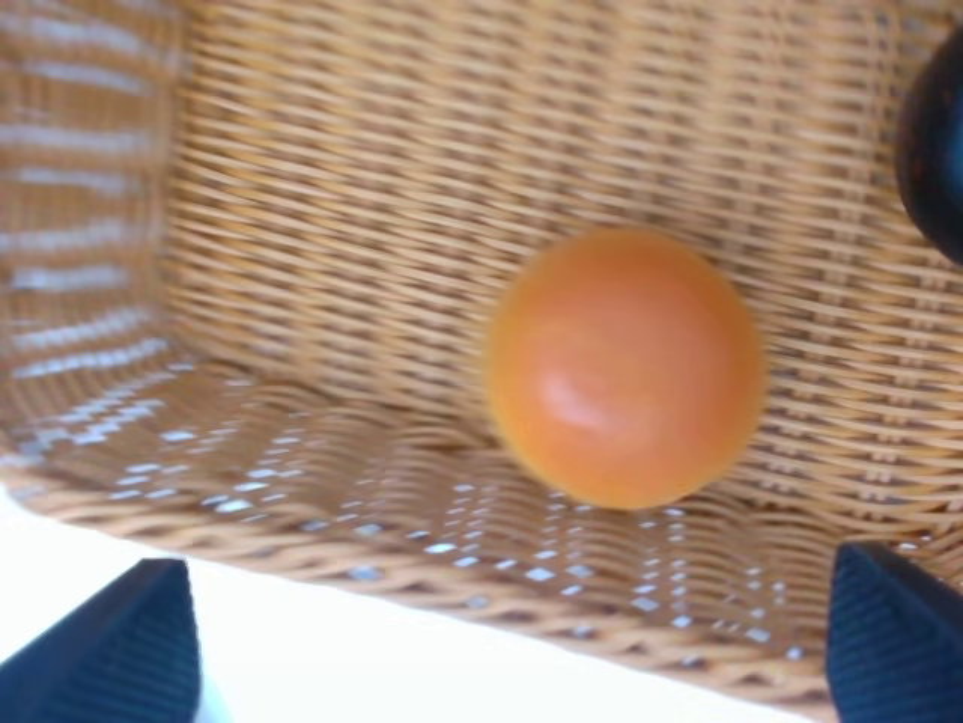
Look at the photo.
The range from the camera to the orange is 0.215 meters.
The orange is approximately 0.069 meters in width.
